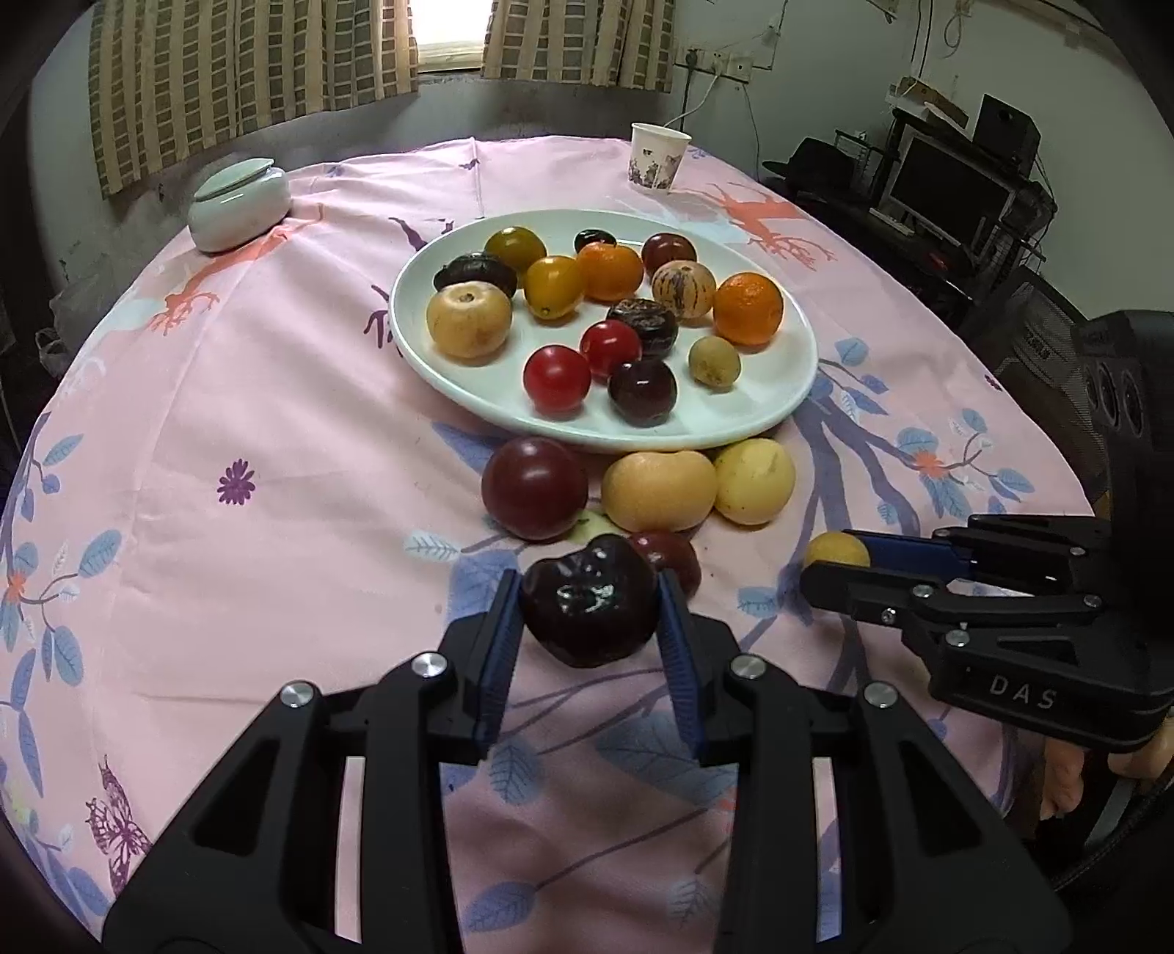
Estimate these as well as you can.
### To keep a tool well away from the pale lidded jar, on which side of the paper cup should it wait, left or right in the image? Return JSON.
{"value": "right"}

### With depth measured from the camera, does `depth(the pale lidded jar) > depth(the yellow fruit at pixel [753, 481])` hold? Return JSON.
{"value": "yes"}

### Would a robot be mistaken if it reported that the yellow fruit at pixel [753, 481] appears right of the pale lidded jar in the camera image? Return JSON.
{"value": "no"}

### To reach the big dark red plum at pixel [535, 486] starting at the yellow fruit at pixel [753, 481], which would be the wrong way to move in the image, left or right? Return JSON.
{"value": "right"}

